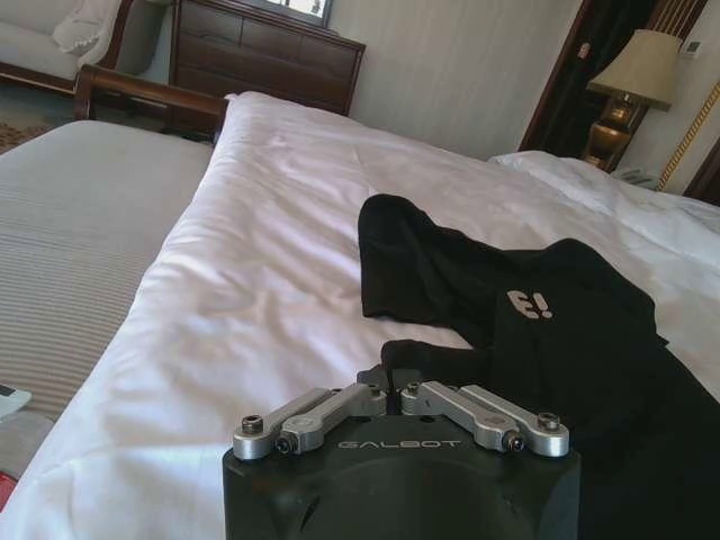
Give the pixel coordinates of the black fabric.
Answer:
(450, 361)

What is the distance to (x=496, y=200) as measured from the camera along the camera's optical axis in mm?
1106

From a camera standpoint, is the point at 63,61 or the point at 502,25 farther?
the point at 502,25

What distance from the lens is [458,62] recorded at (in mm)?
3336

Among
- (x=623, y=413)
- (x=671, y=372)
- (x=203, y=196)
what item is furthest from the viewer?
(x=203, y=196)

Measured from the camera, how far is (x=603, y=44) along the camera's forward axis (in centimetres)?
320.0

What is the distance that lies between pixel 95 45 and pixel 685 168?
3.166 meters

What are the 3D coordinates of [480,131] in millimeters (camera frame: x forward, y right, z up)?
(3616, 981, 1187)

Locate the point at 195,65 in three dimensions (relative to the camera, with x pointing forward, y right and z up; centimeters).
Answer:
(268.7, -101.2, 128.4)

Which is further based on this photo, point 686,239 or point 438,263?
point 686,239

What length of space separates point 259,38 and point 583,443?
2908 millimetres

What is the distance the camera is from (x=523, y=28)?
3281mm

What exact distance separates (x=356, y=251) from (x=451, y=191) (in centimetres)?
52.7

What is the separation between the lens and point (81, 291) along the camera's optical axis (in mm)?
656

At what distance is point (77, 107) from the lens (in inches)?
55.24

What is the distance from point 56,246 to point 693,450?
35.38 inches

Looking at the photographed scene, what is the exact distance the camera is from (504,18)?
3.232m

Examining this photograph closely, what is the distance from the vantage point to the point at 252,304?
44.8cm
